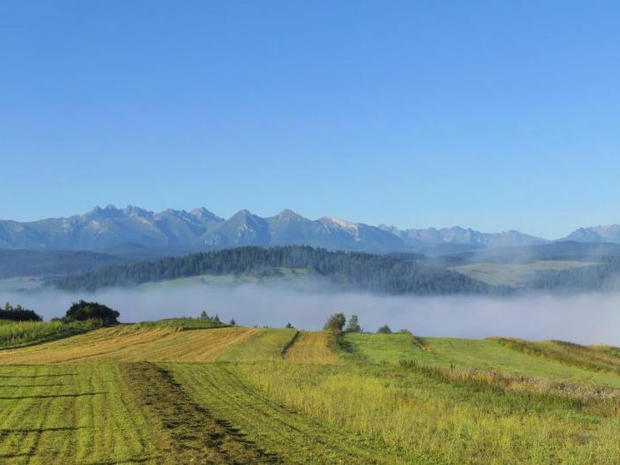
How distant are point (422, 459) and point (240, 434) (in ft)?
19.6

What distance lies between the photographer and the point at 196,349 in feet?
206

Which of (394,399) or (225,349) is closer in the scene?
(394,399)

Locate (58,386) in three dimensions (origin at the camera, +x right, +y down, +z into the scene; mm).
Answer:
(-12213, 7506, 34841)

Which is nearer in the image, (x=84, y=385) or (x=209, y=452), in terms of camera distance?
(x=209, y=452)

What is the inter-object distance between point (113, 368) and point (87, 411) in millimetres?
17417

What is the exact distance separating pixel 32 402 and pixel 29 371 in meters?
15.0

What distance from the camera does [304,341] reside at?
7042cm

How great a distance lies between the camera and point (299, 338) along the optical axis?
7306 centimetres

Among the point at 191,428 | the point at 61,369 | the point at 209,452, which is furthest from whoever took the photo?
the point at 61,369

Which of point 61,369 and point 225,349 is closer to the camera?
point 61,369

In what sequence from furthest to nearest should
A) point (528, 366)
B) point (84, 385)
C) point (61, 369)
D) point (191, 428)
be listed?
point (528, 366)
point (61, 369)
point (84, 385)
point (191, 428)

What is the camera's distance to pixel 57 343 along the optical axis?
6608 cm

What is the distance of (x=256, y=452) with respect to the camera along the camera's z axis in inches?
764

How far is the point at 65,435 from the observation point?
70.7ft

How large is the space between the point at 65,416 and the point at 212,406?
5.55m

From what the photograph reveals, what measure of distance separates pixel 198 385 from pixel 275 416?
10554 millimetres

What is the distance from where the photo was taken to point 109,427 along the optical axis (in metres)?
22.8

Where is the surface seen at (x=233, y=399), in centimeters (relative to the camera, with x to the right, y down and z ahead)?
(-319, 707, 3001)

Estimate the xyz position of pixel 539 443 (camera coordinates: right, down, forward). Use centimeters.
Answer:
(682, 626, 2082)

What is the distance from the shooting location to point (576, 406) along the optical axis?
30.3 meters

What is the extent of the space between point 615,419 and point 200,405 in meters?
15.8

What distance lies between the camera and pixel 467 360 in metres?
58.3
